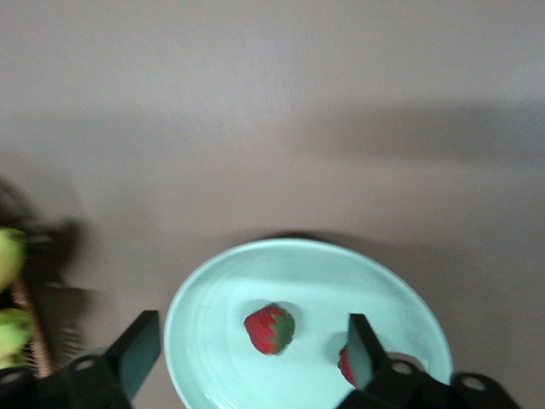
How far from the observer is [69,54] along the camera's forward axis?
0.224 m

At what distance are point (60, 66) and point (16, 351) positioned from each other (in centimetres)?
20.7

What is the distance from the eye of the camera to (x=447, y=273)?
0.707 feet

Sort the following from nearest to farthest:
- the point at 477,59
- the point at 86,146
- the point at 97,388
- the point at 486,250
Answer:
the point at 97,388 < the point at 477,59 < the point at 486,250 < the point at 86,146

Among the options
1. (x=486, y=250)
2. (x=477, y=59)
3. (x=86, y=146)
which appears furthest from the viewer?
(x=86, y=146)

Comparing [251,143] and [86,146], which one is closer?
[251,143]

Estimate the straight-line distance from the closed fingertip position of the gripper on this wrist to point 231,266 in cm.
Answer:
7.2

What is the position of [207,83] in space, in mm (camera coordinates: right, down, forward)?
(-44, -80, 212)

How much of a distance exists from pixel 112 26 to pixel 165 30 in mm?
37

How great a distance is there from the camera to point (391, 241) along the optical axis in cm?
21.7

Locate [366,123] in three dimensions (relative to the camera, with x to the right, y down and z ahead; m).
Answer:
(0.056, -0.051, 0.200)

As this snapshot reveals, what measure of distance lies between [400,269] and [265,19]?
180mm

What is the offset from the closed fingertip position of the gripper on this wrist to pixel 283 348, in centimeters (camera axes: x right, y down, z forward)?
(1.6, 3.8, 7.1)

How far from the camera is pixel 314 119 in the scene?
20.5cm

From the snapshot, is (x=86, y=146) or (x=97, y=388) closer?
(x=97, y=388)

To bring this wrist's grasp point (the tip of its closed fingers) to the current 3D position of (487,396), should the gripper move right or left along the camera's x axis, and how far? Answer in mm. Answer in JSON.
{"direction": "right", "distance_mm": 70}

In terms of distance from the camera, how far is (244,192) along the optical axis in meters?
0.227

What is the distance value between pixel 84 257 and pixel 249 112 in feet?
0.599

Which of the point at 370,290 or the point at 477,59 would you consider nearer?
the point at 477,59

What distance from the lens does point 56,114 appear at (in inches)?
9.39

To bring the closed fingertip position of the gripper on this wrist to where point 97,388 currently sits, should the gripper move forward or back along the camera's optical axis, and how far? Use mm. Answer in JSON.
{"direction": "back", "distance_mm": 75}

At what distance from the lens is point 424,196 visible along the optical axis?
0.673 ft

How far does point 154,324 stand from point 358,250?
0.137 m

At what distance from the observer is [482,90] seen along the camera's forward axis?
0.602ft

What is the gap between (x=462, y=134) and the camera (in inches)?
7.53

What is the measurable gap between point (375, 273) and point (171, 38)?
0.643 feet

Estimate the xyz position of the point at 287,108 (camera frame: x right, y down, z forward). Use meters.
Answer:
(0.008, -0.062, 0.207)
